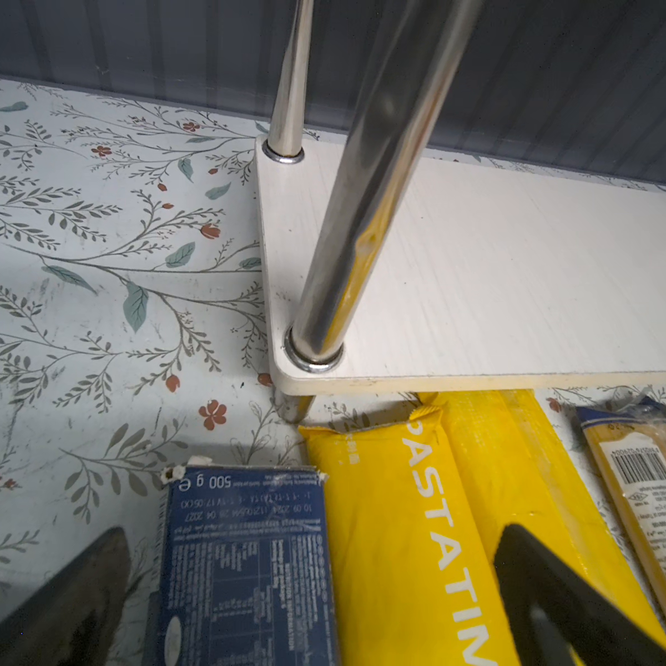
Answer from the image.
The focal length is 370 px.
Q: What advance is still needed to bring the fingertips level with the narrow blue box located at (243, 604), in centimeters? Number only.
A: 2.3
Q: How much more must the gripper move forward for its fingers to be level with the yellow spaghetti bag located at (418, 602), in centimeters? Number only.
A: 3.4
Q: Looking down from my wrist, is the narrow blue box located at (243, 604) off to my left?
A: Yes
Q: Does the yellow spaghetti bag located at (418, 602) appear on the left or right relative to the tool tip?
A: right
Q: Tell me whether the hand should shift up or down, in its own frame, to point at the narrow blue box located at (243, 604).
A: down
